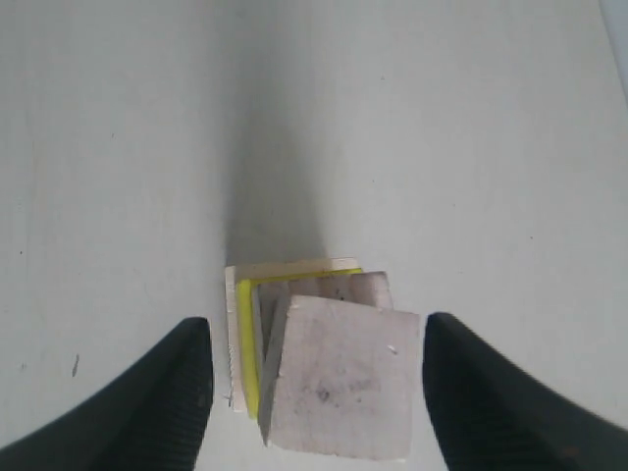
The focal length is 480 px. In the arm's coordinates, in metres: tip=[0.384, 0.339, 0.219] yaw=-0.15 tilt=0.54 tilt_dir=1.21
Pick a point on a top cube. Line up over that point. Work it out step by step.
Top cube: pixel (339, 378)
Where the gripper would land: (309, 347)
Gap right in the image ≈ 0.008 m
Gap up in the image ≈ -0.008 m
Image right, in the arm's axes = (cos(yaw), sin(yaw)) = (cos(-0.15), sin(-0.15)) = (0.989, -0.149)
Image up, in the arm's axes = (-sin(yaw), cos(yaw)) = (0.149, 0.989)
Move = gap right × image right + gap up × image up = 0.008 × (0.989, -0.149) + (-0.008) × (0.149, 0.989) = (0.007, -0.009) m
Goal = tip + move = (0.384, 0.339) + (0.007, -0.009) = (0.391, 0.330) m
Distance to move = √(0.007² + (-0.009)²) = 0.011 m
Lined up already (within 0.02 m)? 0.011 < 0.02, so yes
